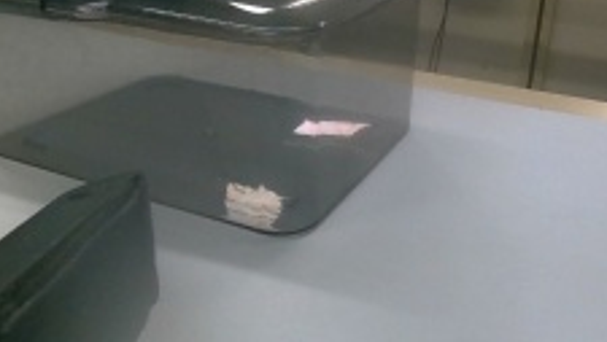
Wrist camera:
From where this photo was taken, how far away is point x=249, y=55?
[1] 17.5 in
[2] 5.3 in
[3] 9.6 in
[3] 9.6 in

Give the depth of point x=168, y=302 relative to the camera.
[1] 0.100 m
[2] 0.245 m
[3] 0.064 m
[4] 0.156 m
[2] 0.245 m

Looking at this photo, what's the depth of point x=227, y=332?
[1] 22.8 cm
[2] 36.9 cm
[1] 22.8 cm

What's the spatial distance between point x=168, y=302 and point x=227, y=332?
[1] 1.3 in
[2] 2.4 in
[1] 1.3 in

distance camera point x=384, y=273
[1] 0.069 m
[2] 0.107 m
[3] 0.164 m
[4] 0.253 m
[4] 0.253 m

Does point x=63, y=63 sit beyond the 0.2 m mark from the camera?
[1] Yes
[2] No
[1] Yes

